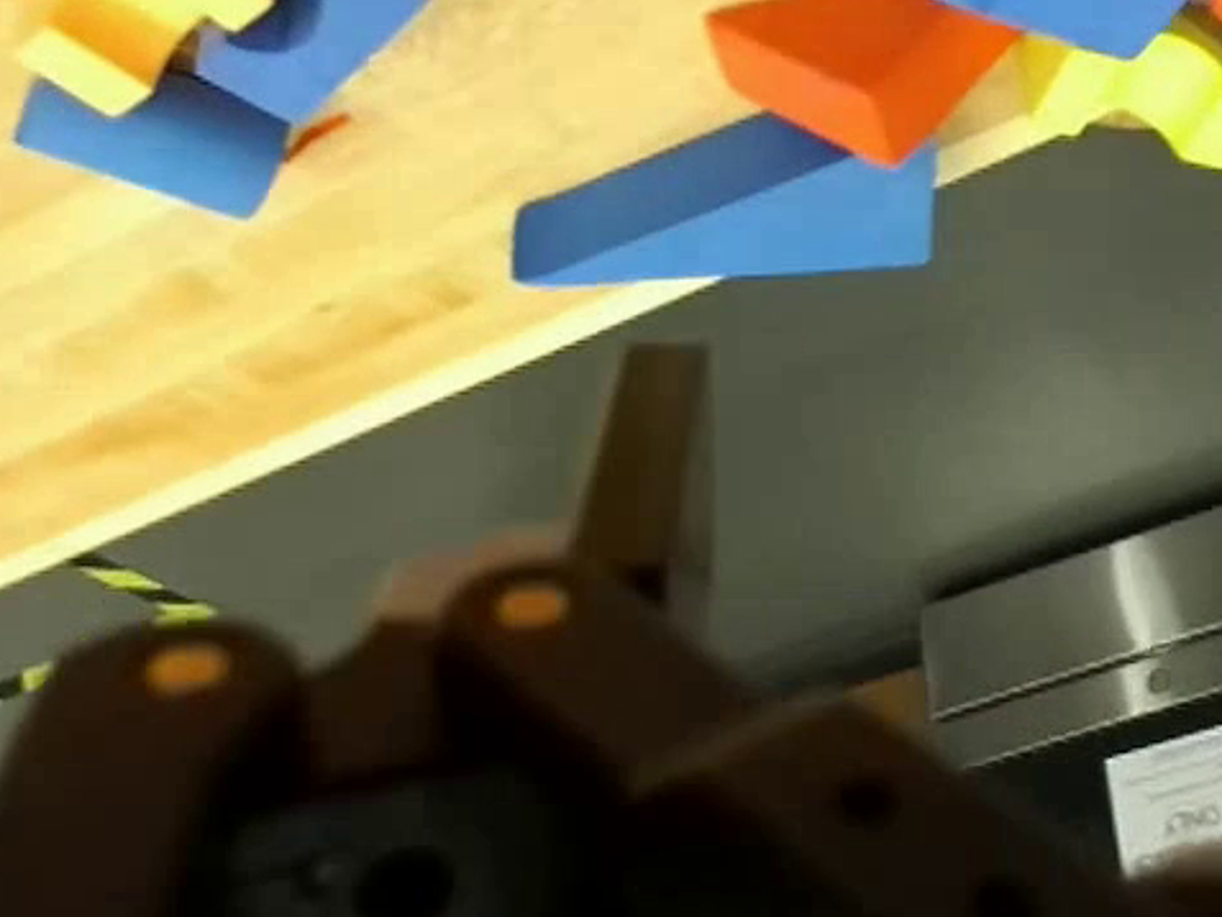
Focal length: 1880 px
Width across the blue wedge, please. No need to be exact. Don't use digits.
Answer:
Five centimetres.
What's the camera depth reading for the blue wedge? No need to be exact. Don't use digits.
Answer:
Sixty-four centimetres.
